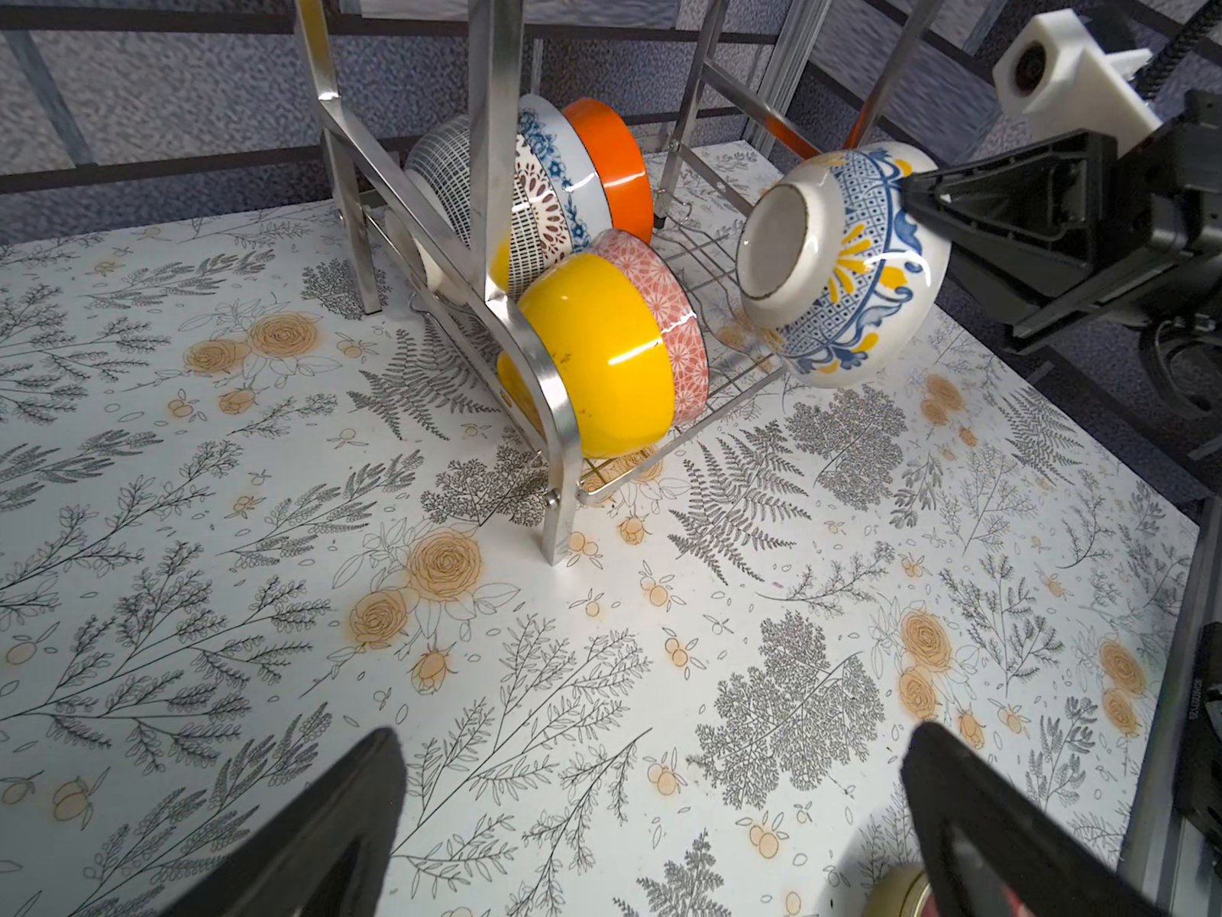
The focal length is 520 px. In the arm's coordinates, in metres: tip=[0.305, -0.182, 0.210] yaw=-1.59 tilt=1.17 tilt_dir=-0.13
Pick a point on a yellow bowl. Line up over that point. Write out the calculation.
Yellow bowl: pixel (588, 313)
Where the gripper would land: (544, 846)
Offset right in the image ≈ -0.016 m, after correcting for the viewing angle (in raw pixels, the point is right of the landing spot)
Offset up in the image ≈ 0.188 m
Image right, in the arm's axes = (cos(yaw), sin(yaw)) = (cos(-1.59), sin(-1.59)) = (-0.019, -1.000)
Image up, in the arm's axes = (-sin(yaw), cos(yaw)) = (1.000, -0.019)
Move = offset right × image right + offset up × image up = -0.016 × (-0.019, -1.000) + 0.188 × (1.000, -0.019) = (0.188, 0.012) m
Target = tip + move = (0.305, -0.182) + (0.188, 0.012) = (0.493, -0.170) m
Distance to move = √(0.188² + 0.012²) = 0.188 m
Lined up to begin with (within 0.02 m)? 0.188 ≥ 0.02, so no
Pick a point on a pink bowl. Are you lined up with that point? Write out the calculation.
Pink bowl: pixel (619, 246)
Where the gripper would land: (544, 846)
Offset right in the image ≈ -0.004 m
Offset up in the image ≈ 0.233 m
Image right, in the arm's axes = (cos(yaw), sin(yaw)) = (cos(-1.59), sin(-1.59)) = (-0.019, -1.000)
Image up, in the arm's axes = (-sin(yaw), cos(yaw)) = (1.000, -0.019)
Move = offset right × image right + offset up × image up = -0.004 × (-0.019, -1.000) + 0.233 × (1.000, -0.019) = (0.233, 0.000) m
Target = tip + move = (0.305, -0.182) + (0.233, 0.000) = (0.538, -0.182) m
Distance to move = √(0.233² + 0.000²) = 0.233 m
Lined up (within 0.02 m)? 0.233 ≥ 0.02, so no
